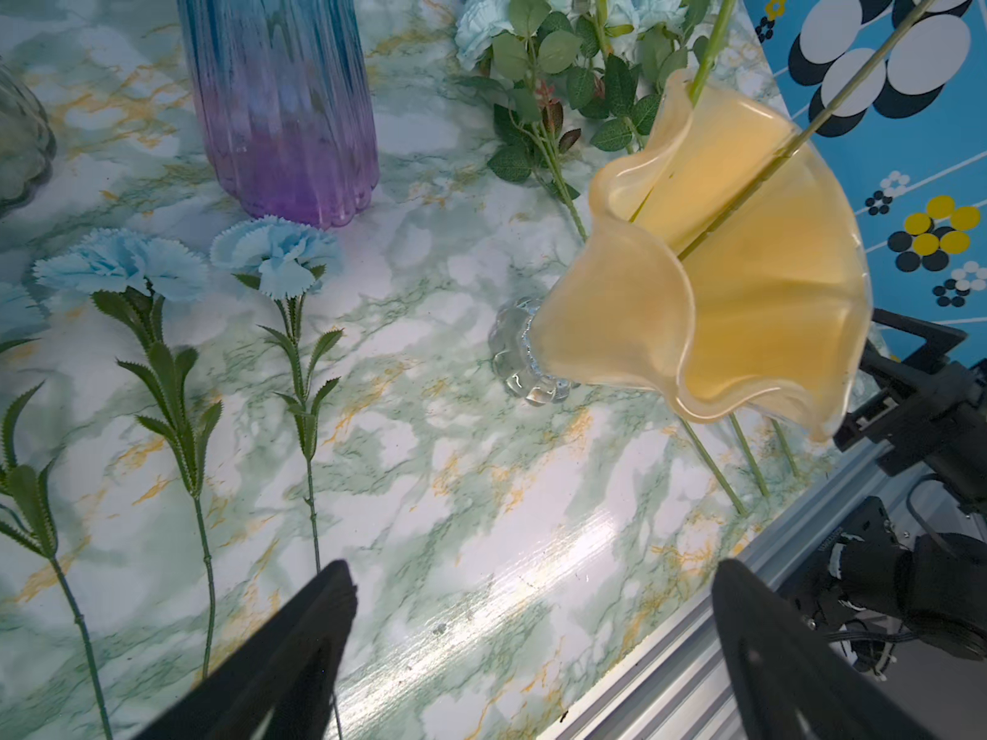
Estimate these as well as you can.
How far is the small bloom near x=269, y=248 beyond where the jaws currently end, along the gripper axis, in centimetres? 19.0 cm.
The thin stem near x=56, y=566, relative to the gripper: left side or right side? Left.
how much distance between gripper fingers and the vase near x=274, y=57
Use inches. 10.0 in.
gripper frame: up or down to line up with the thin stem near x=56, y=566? Down.
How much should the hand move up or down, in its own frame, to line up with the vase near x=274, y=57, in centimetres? 11.6 cm up.
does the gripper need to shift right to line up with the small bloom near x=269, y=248 Nope.
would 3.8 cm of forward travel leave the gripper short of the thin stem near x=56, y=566 Yep.
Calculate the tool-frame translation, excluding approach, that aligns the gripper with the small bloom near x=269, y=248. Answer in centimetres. 15.7 cm left and 2.5 cm up.
